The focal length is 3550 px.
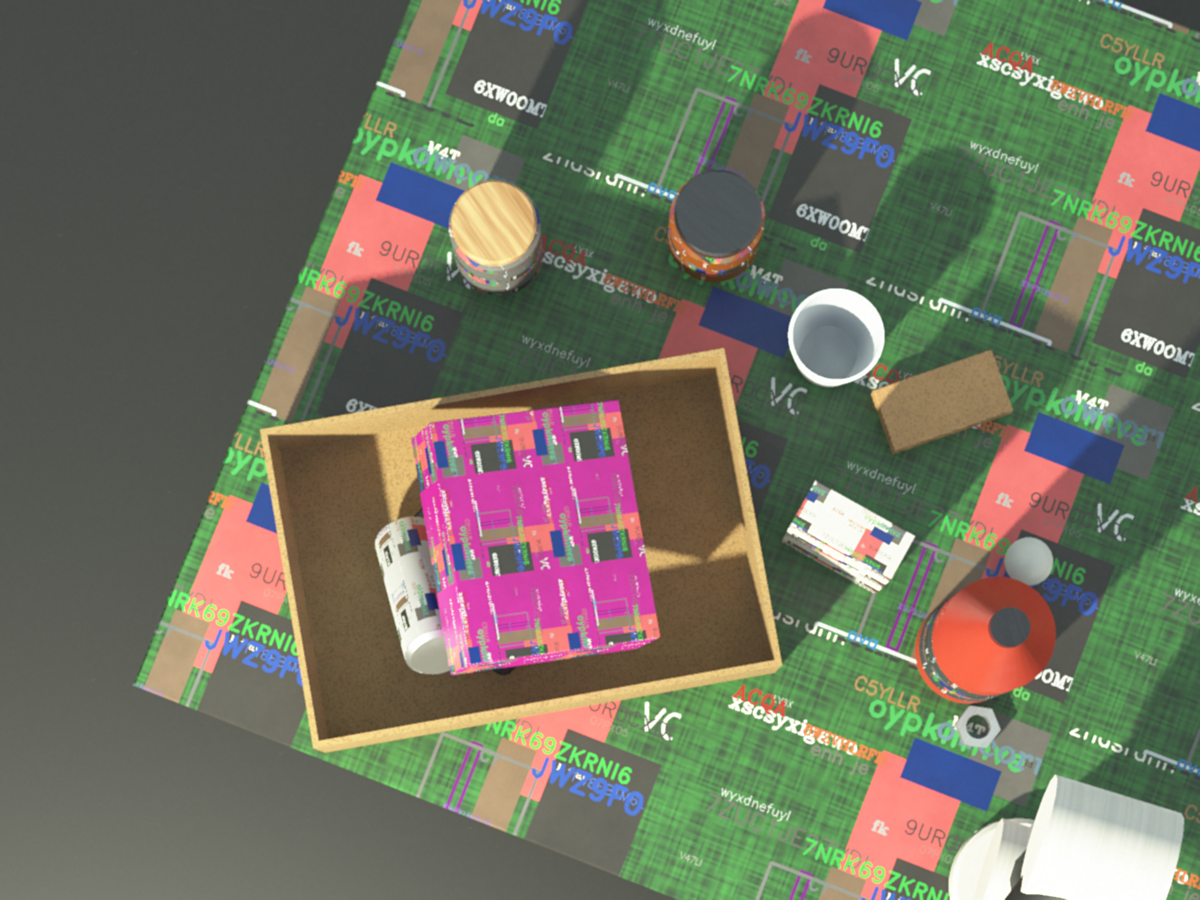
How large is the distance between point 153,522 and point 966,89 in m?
1.095

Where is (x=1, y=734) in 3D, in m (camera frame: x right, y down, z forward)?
(-0.618, 0.294, 3.659)

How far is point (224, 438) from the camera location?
145.42 inches

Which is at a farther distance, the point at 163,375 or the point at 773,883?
the point at 163,375

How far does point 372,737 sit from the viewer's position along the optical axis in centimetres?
282.9

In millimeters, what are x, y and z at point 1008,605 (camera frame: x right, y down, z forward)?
(309, 118, 2680)

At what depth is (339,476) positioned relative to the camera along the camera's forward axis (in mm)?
2970

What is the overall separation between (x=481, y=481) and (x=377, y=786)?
0.924 m

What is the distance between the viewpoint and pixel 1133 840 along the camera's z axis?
245.6 centimetres

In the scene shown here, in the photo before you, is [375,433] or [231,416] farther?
[231,416]

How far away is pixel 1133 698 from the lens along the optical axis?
2.952m

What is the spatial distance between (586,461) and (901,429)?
0.955ft

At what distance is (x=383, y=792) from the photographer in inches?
143.79

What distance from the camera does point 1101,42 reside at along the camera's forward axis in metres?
3.015

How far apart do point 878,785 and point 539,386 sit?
0.441 m

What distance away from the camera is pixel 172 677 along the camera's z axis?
2.954 metres
